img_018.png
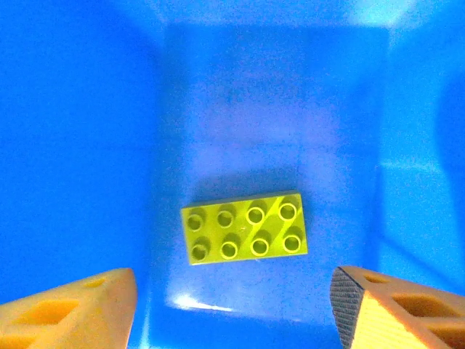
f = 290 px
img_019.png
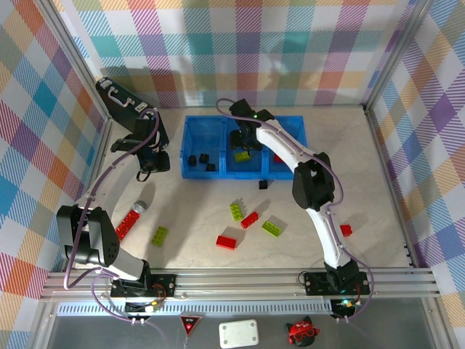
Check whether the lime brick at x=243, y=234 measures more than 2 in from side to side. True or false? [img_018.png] False
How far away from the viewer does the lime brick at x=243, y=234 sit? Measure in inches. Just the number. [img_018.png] 6.0
